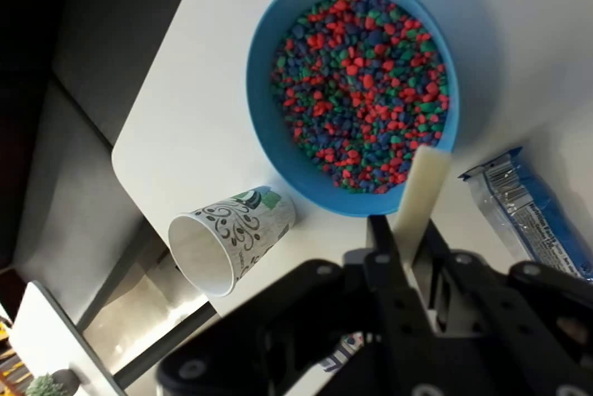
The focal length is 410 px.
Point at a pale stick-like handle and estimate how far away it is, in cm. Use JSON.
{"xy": [432, 160], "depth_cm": 13.6}
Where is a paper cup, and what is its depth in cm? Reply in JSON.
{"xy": [223, 235], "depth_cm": 36.4}
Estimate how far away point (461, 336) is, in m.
0.099
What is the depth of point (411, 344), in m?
0.084
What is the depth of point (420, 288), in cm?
14.9
